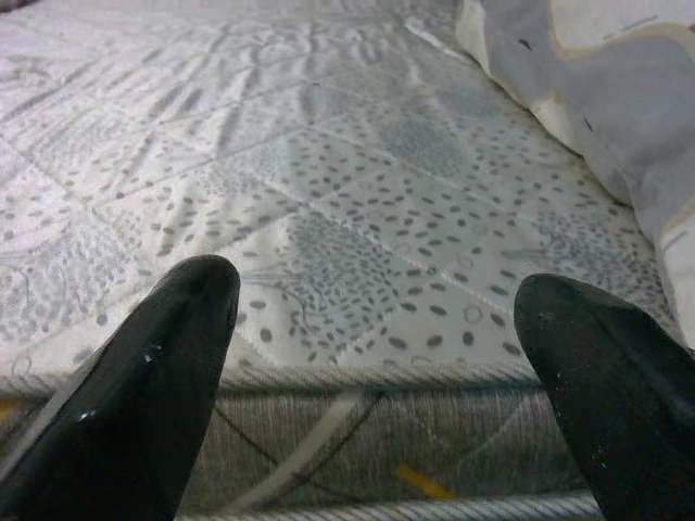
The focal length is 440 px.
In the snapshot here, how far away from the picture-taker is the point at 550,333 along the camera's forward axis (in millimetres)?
89

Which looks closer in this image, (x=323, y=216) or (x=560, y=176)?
(x=323, y=216)

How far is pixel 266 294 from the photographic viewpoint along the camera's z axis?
0.226m

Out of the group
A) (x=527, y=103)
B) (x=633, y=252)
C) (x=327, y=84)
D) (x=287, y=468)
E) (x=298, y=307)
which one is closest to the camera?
(x=287, y=468)

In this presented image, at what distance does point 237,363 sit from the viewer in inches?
7.58

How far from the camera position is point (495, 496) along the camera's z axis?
0.663 feet

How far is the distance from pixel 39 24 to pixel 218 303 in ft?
3.107

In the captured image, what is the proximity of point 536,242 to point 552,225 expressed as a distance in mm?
26

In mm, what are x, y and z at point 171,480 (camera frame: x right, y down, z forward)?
(-29, 35, 71)

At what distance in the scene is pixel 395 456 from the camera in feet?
0.628

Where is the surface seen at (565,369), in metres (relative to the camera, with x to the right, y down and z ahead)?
(0.040, 0.021, 0.083)

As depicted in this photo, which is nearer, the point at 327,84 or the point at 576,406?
the point at 576,406

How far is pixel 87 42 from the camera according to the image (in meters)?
0.661

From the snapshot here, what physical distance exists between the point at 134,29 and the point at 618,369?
0.868 meters

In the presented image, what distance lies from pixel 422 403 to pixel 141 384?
0.147 meters

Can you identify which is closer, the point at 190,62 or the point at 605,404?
the point at 605,404

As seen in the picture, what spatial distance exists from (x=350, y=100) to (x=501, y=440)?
368 millimetres

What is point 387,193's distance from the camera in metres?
0.309

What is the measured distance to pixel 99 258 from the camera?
0.819ft

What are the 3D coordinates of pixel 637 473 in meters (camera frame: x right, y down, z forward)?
(0.042, 0.031, 0.064)

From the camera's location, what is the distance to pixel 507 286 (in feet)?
0.776

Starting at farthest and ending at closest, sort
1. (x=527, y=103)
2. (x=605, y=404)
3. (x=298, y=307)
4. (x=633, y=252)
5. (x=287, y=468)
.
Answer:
(x=527, y=103) → (x=633, y=252) → (x=298, y=307) → (x=287, y=468) → (x=605, y=404)

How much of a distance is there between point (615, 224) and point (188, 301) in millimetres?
294
